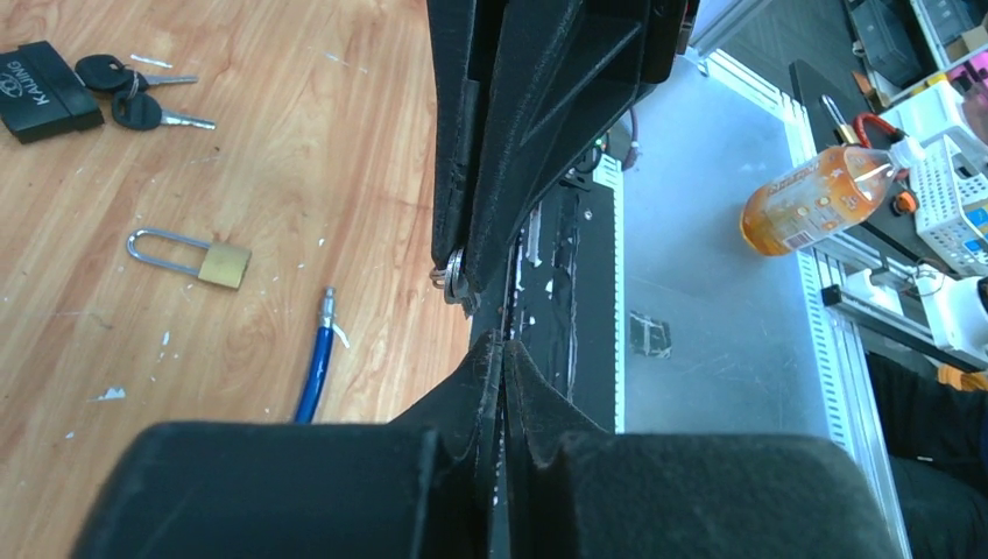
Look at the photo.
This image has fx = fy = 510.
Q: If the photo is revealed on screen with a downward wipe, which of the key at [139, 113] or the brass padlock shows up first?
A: the key
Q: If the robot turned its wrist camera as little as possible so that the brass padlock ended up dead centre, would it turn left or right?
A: left
